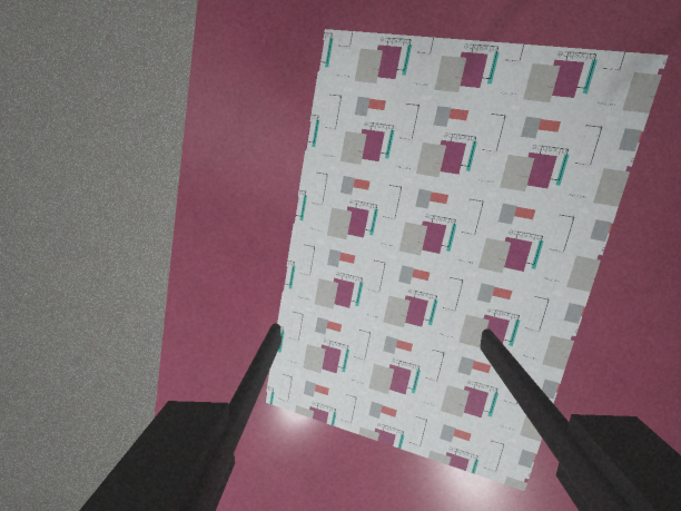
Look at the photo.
which one is more distant the surface at (624, 37) or the surface at (75, 81)
Options: the surface at (624, 37) | the surface at (75, 81)
Answer: the surface at (75, 81)
camera to the surface at (523, 452) distance pls
Options: 221 mm | 424 mm | 115 mm | 816 mm
Answer: 221 mm
how much further back is the surface at (163, 380) compared to the surface at (589, 90)
Options: 211 mm | 106 mm | 53 mm
Answer: 106 mm
Say how far the surface at (624, 37) is from the surface at (308, 402).
Options: 75 mm | 327 mm | 156 mm | 36 mm
Answer: 327 mm
Tell me the distance from the viewpoint to the surface at (198, 163).
Options: 256 mm | 148 mm
Answer: 256 mm
depth of the surface at (308, 402)
Options: 258 mm | 68 mm | 132 mm | 35 mm
Answer: 258 mm
